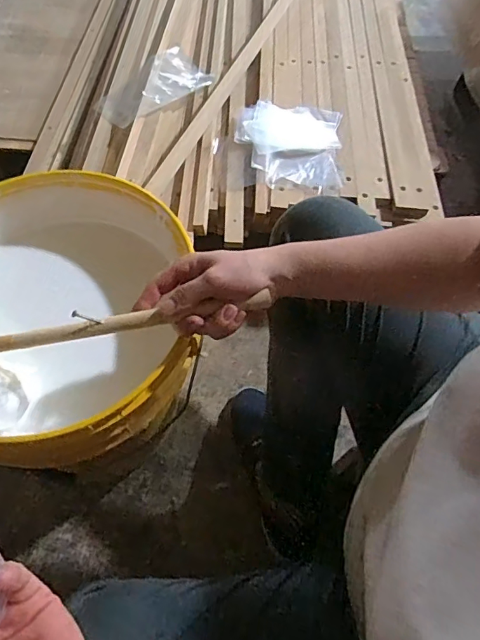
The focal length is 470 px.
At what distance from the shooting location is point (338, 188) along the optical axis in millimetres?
763

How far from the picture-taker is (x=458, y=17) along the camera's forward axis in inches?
43.00

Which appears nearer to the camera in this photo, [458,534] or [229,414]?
[458,534]

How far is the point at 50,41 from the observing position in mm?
1049

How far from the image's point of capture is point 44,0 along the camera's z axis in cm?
110.4

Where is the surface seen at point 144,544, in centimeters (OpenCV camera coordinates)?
(-13.9, 30.7, 70.0)

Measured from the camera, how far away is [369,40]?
0.968 meters

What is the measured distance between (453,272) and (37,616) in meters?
0.390

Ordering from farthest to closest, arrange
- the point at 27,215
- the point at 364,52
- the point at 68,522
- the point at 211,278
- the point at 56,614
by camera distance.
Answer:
the point at 364,52 > the point at 68,522 > the point at 27,215 > the point at 211,278 > the point at 56,614

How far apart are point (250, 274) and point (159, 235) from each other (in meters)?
0.228

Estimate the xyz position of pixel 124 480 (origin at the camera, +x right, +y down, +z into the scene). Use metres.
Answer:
(-0.180, 0.238, 0.742)

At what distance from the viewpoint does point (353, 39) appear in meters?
0.953

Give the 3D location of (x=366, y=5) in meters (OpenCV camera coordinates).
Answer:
(0.301, -0.755, 1.048)

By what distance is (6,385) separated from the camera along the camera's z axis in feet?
1.418

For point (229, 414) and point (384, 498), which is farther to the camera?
point (229, 414)

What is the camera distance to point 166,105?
0.795 metres

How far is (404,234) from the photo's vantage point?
0.434m

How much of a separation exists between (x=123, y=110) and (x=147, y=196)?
0.331m

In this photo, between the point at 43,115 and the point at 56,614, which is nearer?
the point at 56,614

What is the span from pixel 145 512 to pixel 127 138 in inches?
23.29

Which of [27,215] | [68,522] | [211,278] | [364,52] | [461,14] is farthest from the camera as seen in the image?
[461,14]

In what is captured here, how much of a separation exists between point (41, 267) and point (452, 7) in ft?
3.773

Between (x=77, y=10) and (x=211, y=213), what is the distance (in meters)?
0.866
